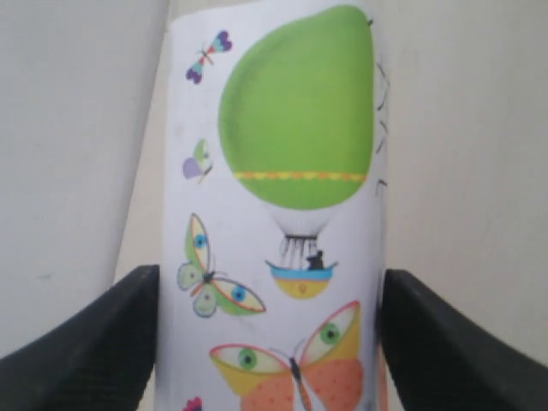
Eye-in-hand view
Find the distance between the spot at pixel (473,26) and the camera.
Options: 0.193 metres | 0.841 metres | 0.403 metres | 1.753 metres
0.193 metres
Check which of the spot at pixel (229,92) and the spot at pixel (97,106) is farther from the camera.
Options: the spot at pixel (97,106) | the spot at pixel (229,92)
the spot at pixel (97,106)
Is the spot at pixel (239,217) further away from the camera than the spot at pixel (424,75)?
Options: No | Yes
No
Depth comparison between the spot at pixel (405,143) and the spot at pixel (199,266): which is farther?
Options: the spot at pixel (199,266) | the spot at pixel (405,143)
the spot at pixel (405,143)
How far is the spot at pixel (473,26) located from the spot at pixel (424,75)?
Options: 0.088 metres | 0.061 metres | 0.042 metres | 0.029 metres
0.029 metres
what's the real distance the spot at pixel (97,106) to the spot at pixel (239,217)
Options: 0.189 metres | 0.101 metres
0.189 metres
